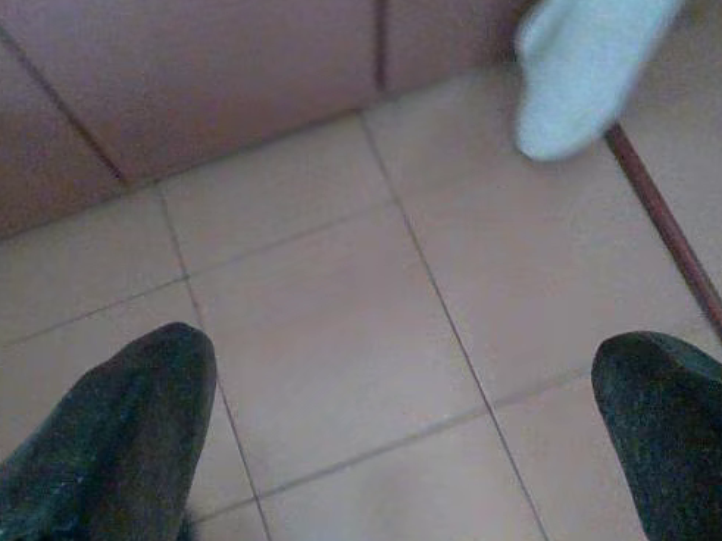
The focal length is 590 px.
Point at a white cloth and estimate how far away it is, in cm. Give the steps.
Pixel: (593, 55)
Edge pixels: (530, 10), (638, 75)
Apparent size = sqrt((638 - 530)^2 + (75 - 10)^2) = 126 px
Actual size ≈ 13.6 cm
Depth = focal length * actual size / apparent size = 590 * 13.6 / 126 = 63.7 cm
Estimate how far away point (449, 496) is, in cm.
68.3
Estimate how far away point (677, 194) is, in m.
0.761
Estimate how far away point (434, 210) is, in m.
0.780
